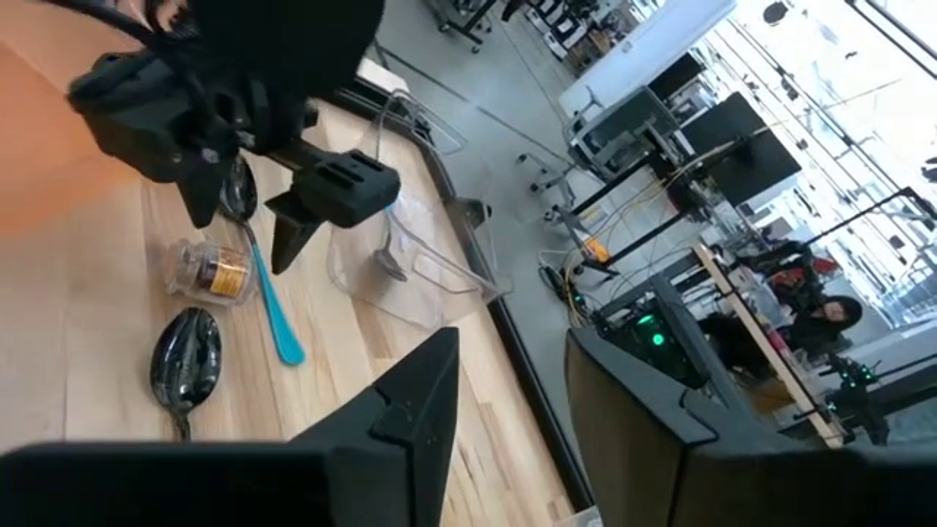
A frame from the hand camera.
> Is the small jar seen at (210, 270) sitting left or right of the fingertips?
left
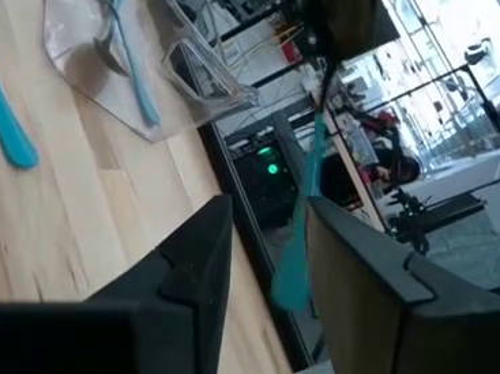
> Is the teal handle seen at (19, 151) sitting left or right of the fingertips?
left
